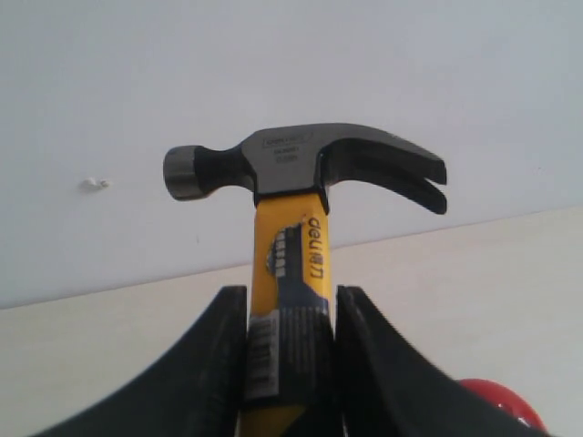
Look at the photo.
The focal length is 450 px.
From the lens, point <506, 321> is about 483 millimeters away.
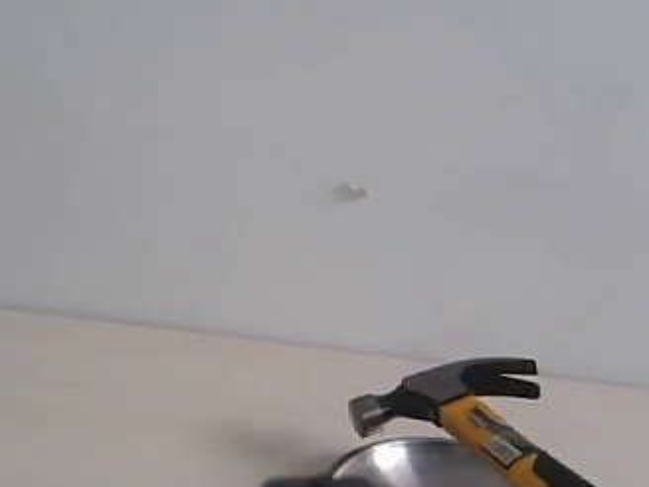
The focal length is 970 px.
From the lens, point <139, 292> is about 691 millimeters away.
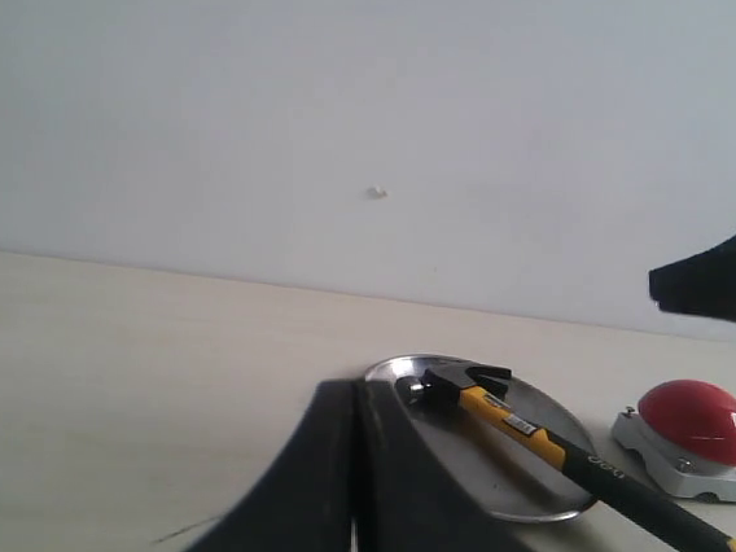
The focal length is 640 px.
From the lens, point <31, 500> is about 367 millimeters away.
